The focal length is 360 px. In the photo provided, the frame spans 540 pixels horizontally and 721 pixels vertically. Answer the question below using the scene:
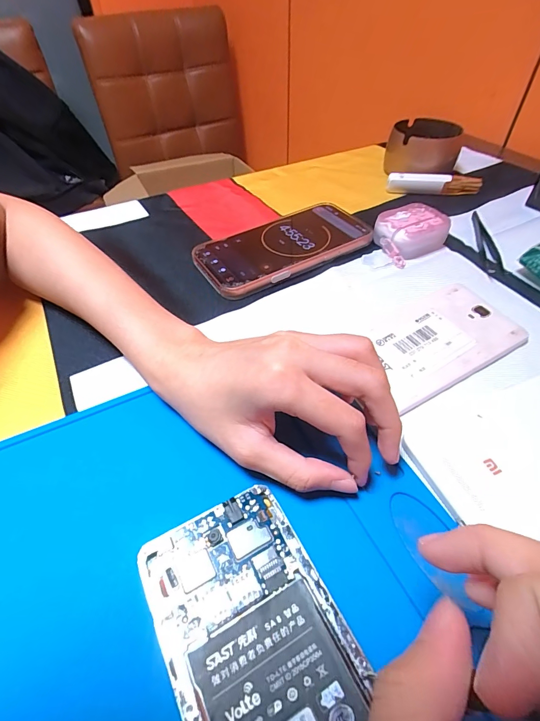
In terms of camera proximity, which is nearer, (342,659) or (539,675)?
(539,675)

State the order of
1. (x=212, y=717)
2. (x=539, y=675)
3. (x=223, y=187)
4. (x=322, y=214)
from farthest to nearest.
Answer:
(x=223, y=187), (x=322, y=214), (x=212, y=717), (x=539, y=675)

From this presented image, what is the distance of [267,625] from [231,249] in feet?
0.96

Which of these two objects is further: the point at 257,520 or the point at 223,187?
the point at 223,187

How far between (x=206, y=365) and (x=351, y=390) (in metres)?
0.08

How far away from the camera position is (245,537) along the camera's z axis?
17.3 centimetres

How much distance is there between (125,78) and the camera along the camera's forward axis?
3.280ft

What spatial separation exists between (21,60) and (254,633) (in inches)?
56.87

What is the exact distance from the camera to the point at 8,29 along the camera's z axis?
3.214ft

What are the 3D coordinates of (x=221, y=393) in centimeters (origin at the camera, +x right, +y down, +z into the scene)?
(-2.5, 1.7, 18.6)

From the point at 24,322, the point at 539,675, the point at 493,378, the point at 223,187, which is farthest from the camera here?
the point at 223,187

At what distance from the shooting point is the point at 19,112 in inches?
39.39

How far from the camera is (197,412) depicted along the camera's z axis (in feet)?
0.65

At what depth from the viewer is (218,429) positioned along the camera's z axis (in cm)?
19.1

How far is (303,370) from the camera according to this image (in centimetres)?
17.3

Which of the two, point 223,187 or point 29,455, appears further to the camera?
point 223,187

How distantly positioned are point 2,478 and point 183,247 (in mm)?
255

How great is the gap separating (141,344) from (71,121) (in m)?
1.26

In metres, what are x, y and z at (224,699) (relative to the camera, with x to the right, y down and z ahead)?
(-0.017, 0.130, 0.139)

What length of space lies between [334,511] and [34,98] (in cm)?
137.2

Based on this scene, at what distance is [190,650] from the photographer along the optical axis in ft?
0.48

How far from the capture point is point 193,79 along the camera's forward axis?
1.05 meters

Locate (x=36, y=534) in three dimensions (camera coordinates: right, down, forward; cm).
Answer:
(-12.3, 9.2, 19.0)
